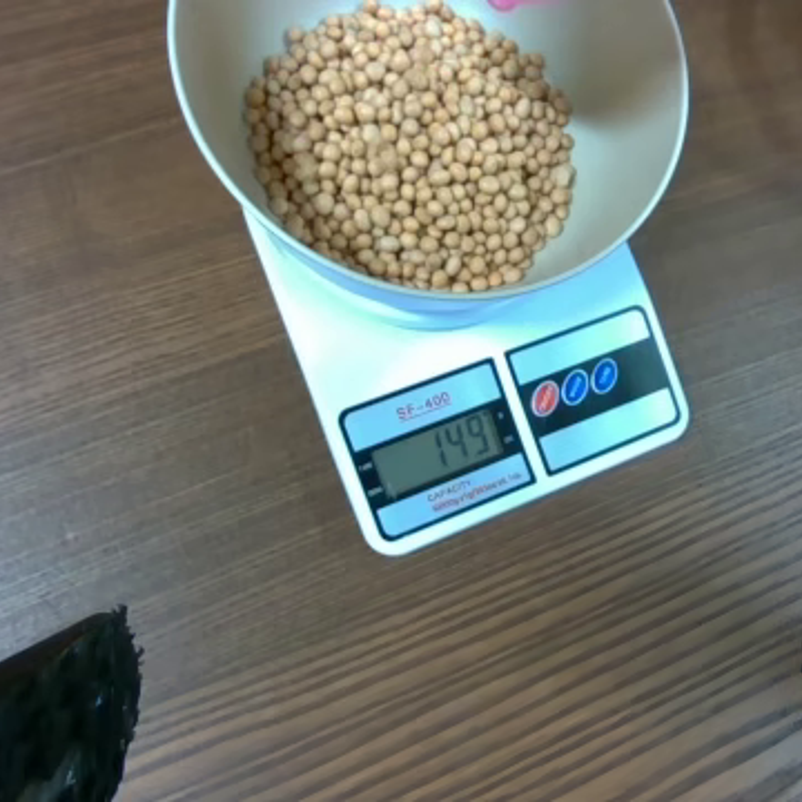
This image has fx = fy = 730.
For a straight-on approach to the white bowl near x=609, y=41, what lateral and vertical repositioning does the gripper need first (millimetres)?
right by 46 mm, then up by 75 mm
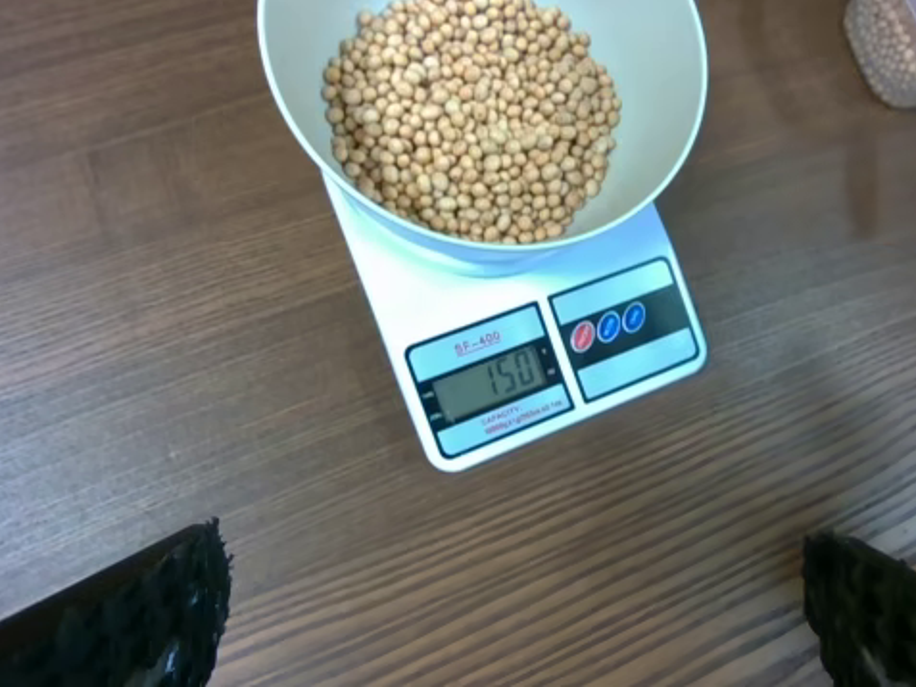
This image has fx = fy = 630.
For a straight-on approach to the white bowl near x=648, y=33, what lateral and vertical repositioning does the gripper need first (millimetres)?
right by 51 mm, then up by 74 mm
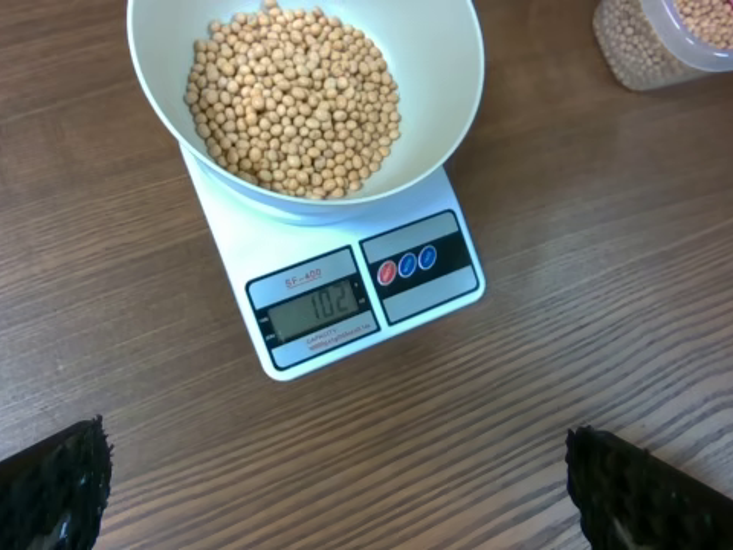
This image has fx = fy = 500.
For a straight-on approach to the white bowl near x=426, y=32, what lateral and vertical repositioning does the gripper need first (millimetres)?
right by 42 mm, then up by 73 mm
